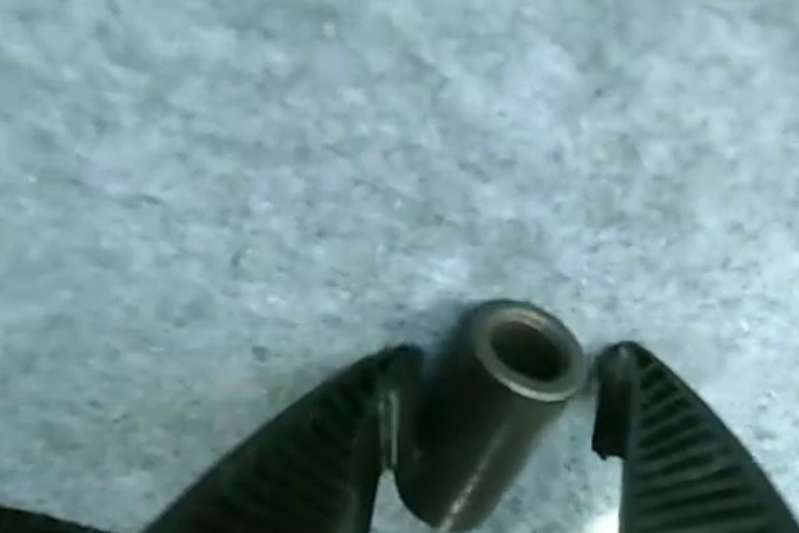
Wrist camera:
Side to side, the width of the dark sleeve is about 0.8 inches.
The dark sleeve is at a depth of 4.0 inches.
